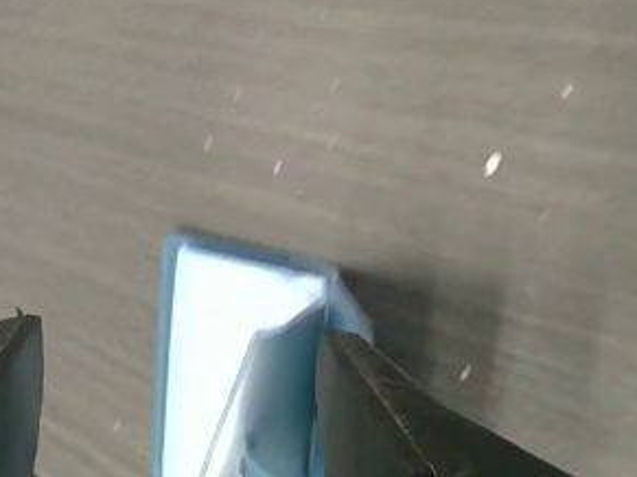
* **point (605, 141) depth estimate:** 10 inches
* **3D distance between point (263, 254) and point (16, 112):** 6 inches
* **depth reading for point (276, 381):** 11 inches
* **point (622, 156) depth:** 10 inches
* **point (263, 254) camera range:** 13 inches
* **point (38, 298) distance from lens:** 17 inches
* **more distant: point (16, 112) or point (585, 384):** Point (16, 112)
